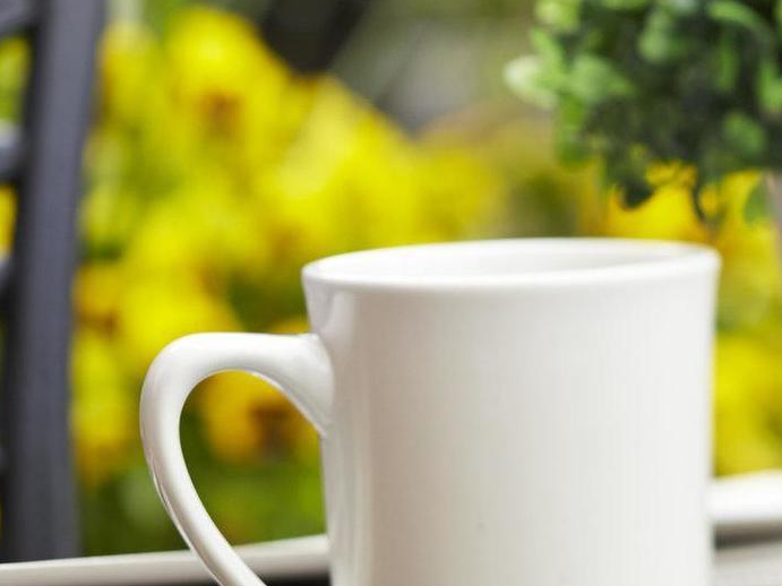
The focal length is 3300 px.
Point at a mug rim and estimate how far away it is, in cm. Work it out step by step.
Position in the image: (512, 266)
Opposite edges: (303, 270), (720, 257)
Size in the image = sqrt((720 - 303)**2 + (270 - 257)**2) = 417 px
Physical size ~ 8.3 cm
Distance = focal length * physical size / size in the image = 3300 * 8.3 / 417 = 65.7 cm
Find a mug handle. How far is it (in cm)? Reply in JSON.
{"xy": [195, 522], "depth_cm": 62.1}
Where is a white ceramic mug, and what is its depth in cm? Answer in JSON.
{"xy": [493, 510], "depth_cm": 62.3}
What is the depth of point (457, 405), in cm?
62.1
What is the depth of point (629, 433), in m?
0.630
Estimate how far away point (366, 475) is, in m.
0.632
